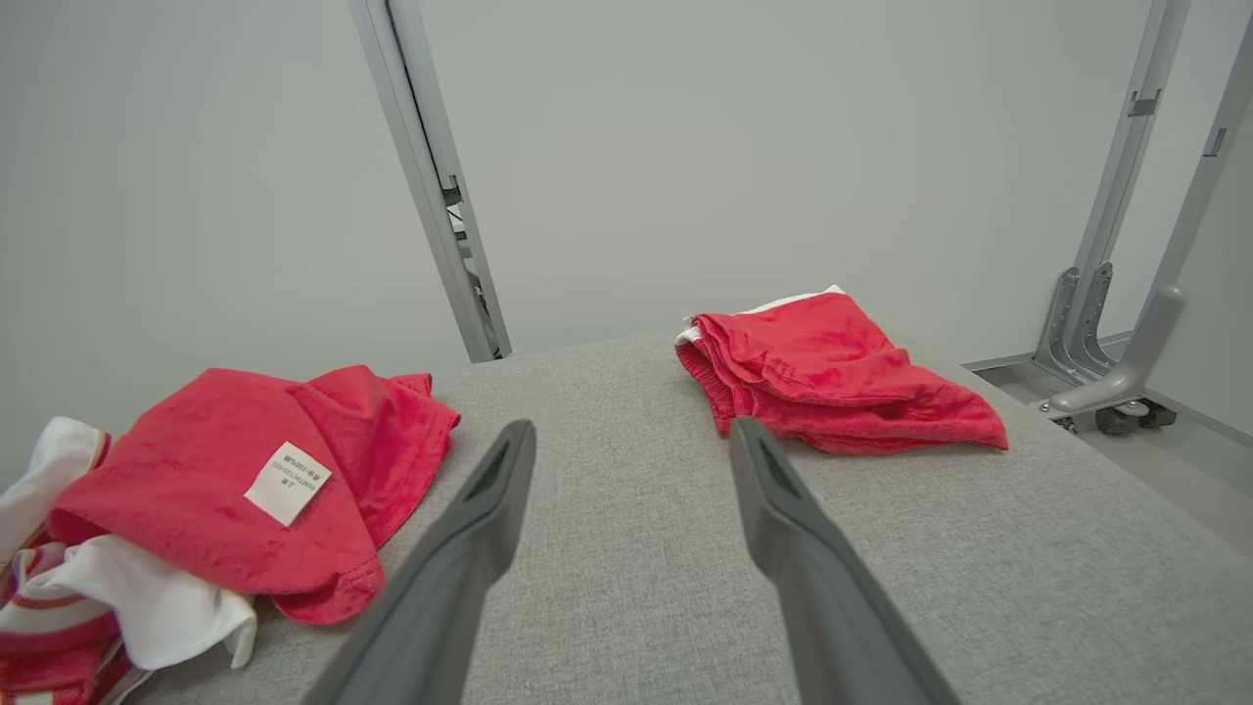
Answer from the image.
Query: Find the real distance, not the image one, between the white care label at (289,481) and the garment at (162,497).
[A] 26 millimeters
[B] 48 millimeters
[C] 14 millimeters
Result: B
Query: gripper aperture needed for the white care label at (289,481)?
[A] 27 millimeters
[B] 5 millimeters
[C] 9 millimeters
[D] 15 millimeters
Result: A
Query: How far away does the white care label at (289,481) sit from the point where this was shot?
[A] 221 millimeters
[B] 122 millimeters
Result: A
